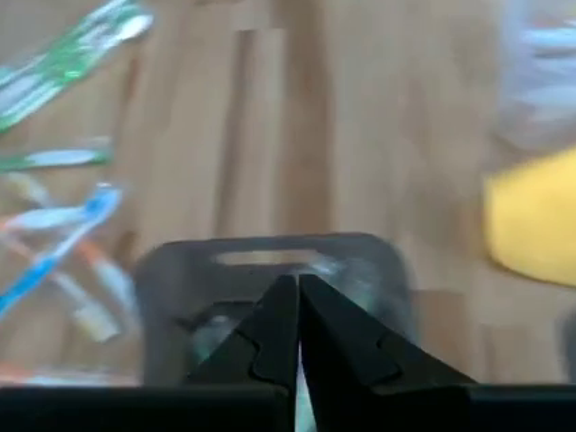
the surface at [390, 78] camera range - 0.37 m.
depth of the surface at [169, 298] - 0.24 m.
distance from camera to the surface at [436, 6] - 0.40 m.
